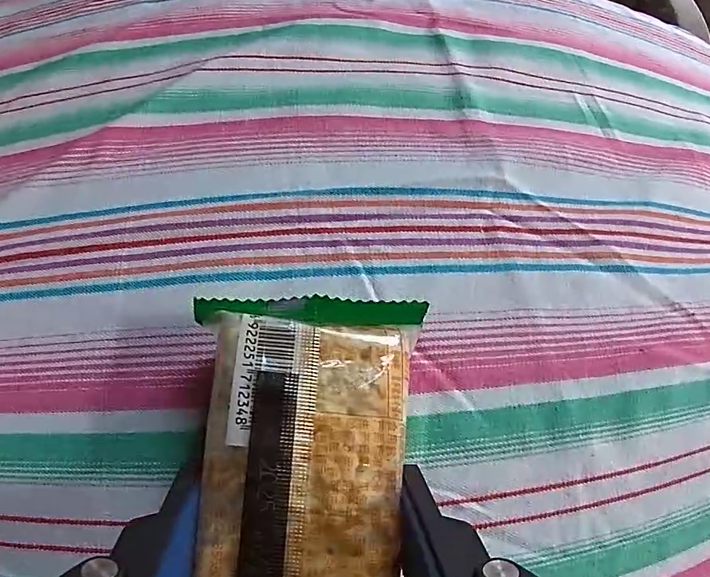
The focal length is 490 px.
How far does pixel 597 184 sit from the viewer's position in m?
0.18

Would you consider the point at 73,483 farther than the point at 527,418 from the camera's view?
No

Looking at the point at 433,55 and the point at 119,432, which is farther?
the point at 433,55

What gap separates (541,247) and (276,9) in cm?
17.0

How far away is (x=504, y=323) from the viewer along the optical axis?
0.15 m

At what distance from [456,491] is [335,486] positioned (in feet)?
0.14

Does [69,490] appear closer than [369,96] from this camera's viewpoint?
Yes

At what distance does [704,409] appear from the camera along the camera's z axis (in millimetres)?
143

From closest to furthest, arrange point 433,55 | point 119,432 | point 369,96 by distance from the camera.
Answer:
point 119,432, point 369,96, point 433,55

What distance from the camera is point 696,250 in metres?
0.18

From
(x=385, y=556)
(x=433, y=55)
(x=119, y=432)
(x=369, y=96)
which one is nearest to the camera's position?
(x=385, y=556)

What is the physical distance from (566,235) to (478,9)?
0.15 metres

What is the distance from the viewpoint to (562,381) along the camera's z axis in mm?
142

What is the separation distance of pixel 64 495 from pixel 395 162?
153mm

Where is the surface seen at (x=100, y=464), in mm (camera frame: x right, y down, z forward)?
(-68, 46, 113)

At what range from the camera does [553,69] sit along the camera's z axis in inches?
8.68

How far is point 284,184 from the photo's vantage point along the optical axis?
164mm

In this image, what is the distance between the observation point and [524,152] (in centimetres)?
18.5

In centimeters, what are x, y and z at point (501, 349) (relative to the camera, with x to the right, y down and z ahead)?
(4.5, 1.8, 14.5)

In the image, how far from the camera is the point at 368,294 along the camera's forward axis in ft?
0.48

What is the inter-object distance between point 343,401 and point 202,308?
44mm

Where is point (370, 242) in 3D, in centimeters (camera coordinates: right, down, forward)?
(0.5, -1.5, 15.7)

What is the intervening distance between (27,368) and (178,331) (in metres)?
0.05
